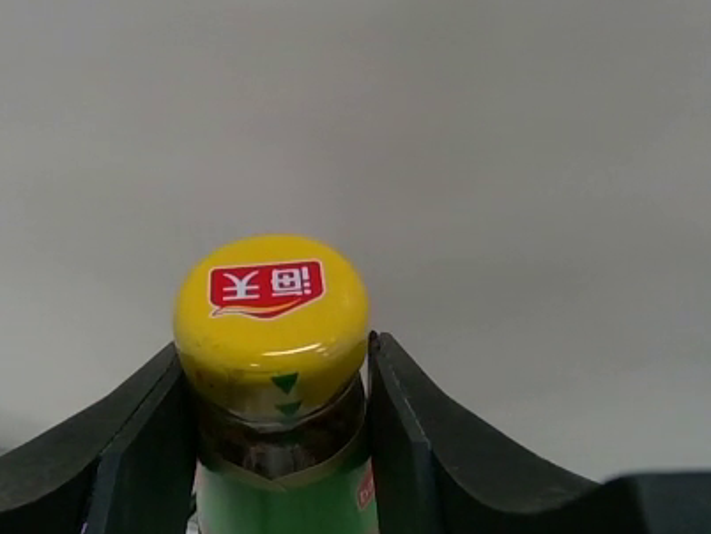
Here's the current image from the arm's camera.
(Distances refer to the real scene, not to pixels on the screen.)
How distant is the point at [485, 448] from the point at [444, 200]?
189 mm
Is the point at [414, 193] or is the point at [312, 36] the farther one from the camera?
the point at [414, 193]
I want the one farther from the camera, the point at [485, 448] or the point at [92, 305].
the point at [92, 305]
What's the depth of the point at [444, 200] in this frame?
269 mm
dist the point at [414, 193] to the point at [312, 36]?
72 mm
For my depth test, please say which of the point at [492, 172] and the point at [149, 190] is the farther object.
the point at [149, 190]
